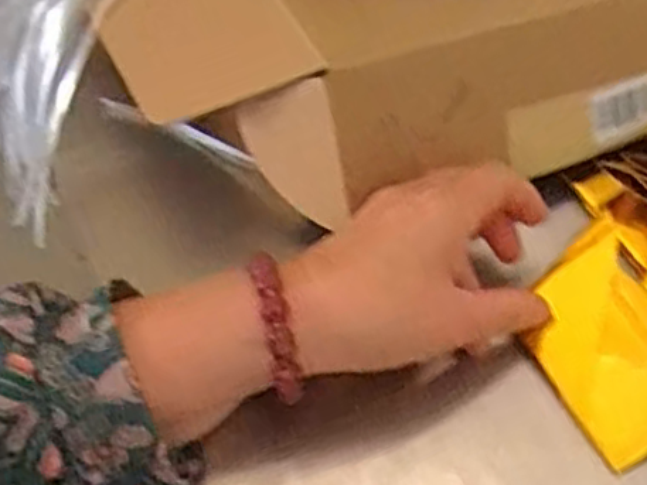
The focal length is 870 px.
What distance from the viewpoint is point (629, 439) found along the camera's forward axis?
1.236 ft

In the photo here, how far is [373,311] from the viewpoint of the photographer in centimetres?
35.2

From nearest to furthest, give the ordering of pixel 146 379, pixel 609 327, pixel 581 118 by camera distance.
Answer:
pixel 146 379 < pixel 609 327 < pixel 581 118

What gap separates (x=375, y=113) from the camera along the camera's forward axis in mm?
409

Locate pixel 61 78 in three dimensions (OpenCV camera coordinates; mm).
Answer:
(-131, -84, 469)

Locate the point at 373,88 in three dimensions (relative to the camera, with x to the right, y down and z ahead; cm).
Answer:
(2.3, -7.1, 40.0)

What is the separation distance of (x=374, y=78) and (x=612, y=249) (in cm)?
14.5

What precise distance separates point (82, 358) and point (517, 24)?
9.91 inches

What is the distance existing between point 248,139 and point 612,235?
183mm

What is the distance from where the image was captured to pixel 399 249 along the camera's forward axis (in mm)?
352

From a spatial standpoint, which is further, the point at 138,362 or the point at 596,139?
the point at 596,139

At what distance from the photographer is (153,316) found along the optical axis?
34.8 centimetres

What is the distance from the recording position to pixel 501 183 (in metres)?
0.390

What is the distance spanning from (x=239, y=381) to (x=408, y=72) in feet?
0.527

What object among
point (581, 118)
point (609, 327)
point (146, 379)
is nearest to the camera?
point (146, 379)

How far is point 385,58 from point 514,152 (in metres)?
0.092

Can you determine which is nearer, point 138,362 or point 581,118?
point 138,362

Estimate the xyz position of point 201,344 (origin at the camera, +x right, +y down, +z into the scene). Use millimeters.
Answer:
(-45, 39, 342)

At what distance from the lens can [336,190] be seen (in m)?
0.434

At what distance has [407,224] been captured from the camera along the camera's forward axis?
35.7 cm

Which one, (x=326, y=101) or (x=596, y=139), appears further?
(x=596, y=139)

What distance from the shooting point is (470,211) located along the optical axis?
37.3cm
